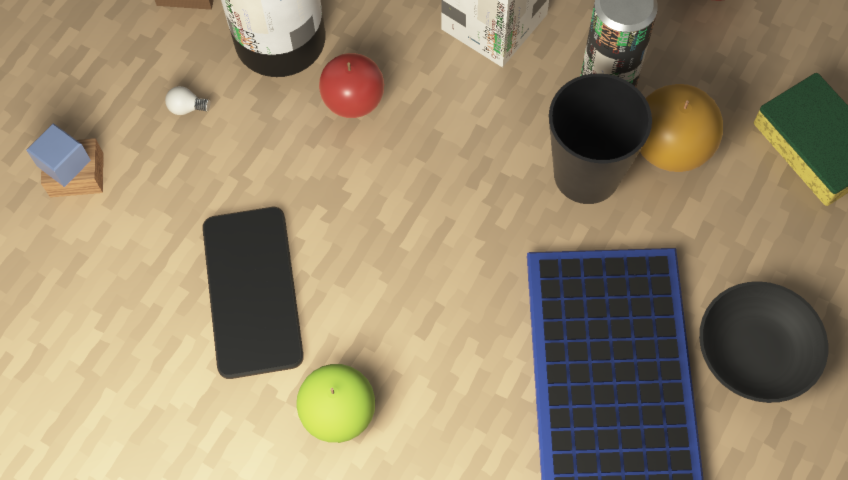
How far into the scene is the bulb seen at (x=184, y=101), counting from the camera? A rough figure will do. The camera is 113 centimeters from the bulb seen at (x=184, y=101).
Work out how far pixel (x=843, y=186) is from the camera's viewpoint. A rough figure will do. The depth is 107 centimeters.
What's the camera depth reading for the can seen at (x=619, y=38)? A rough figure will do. Its depth is about 103 centimeters.
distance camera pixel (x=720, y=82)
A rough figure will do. The camera is 115 centimeters from pixel (x=720, y=82).
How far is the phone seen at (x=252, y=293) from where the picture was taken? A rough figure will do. I'd say 107 centimeters.
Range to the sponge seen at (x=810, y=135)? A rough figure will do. Around 109 centimeters.
